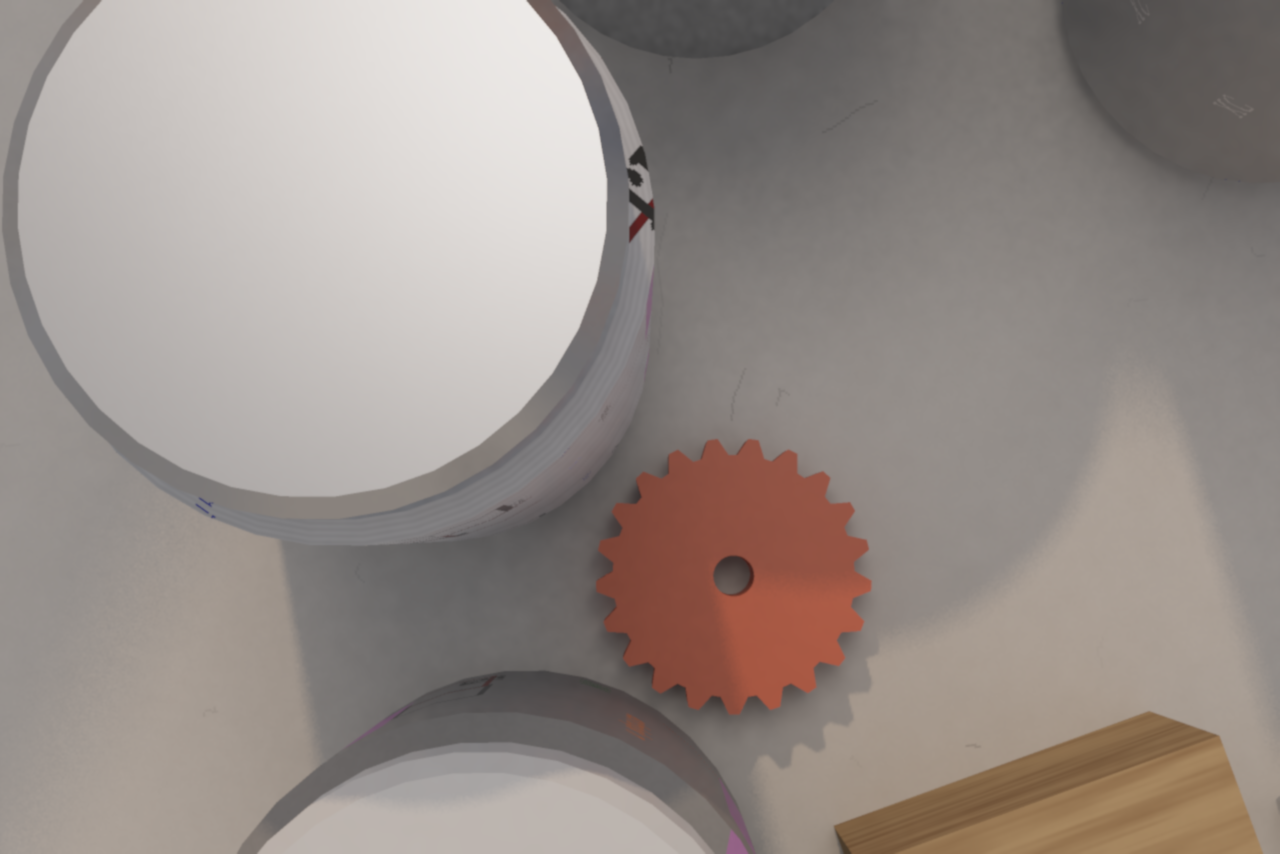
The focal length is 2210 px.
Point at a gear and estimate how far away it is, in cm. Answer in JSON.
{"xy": [778, 591], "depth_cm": 32.7}
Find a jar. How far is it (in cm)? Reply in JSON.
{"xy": [337, 257], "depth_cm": 19.9}
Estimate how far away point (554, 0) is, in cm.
34.4
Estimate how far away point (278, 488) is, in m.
0.198
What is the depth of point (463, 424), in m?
0.198
